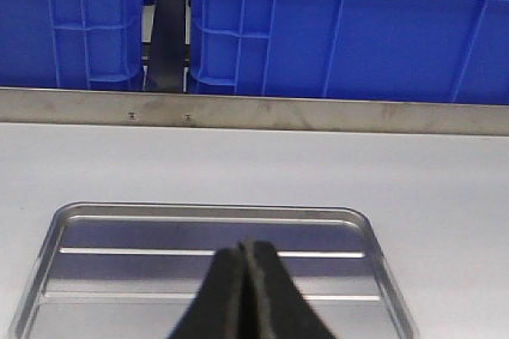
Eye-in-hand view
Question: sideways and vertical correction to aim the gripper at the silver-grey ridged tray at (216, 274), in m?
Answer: 0.006 m left, 0.013 m up

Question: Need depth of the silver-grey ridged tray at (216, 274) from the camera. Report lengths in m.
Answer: 0.099 m

